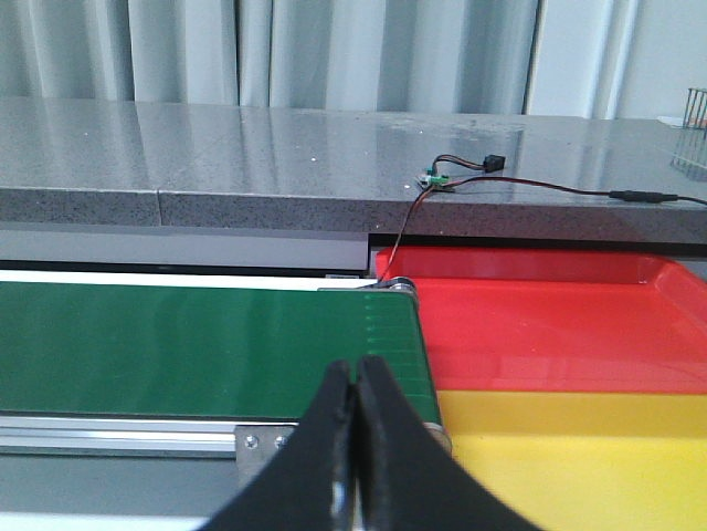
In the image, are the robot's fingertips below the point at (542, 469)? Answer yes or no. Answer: No
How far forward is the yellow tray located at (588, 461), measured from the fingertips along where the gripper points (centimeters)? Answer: Approximately 19.0 cm
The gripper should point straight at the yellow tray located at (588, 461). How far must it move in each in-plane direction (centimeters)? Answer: 15.0 cm right and 18.1 cm down
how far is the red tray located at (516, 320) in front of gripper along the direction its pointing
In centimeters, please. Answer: Approximately 37.1 cm
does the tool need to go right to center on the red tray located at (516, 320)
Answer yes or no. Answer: Yes
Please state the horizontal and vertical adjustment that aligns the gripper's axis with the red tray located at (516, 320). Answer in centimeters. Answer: 15.4 cm right and 17.3 cm down
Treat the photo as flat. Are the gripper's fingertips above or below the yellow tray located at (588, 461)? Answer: Above
